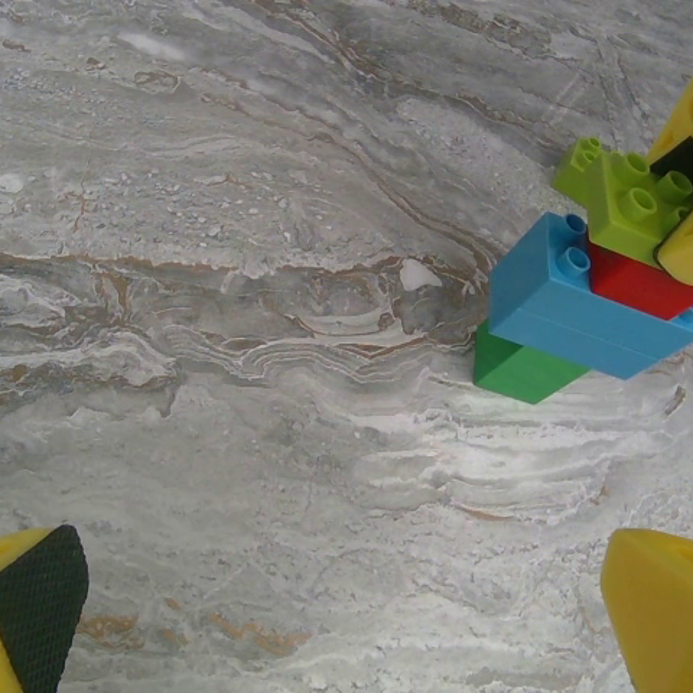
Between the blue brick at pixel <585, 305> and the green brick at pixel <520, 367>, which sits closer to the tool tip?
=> the blue brick
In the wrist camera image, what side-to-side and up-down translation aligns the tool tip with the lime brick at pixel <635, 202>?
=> right by 8.7 centimeters and up by 3.9 centimeters
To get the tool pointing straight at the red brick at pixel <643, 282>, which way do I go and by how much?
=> right by 9.6 centimeters and up by 1.3 centimeters
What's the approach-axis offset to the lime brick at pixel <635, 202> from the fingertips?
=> 10.1 centimeters
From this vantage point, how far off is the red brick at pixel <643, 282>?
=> 17.8 centimeters
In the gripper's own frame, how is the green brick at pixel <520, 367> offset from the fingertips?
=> right by 7.5 centimeters, down by 3.6 centimeters and forward by 13.8 centimeters
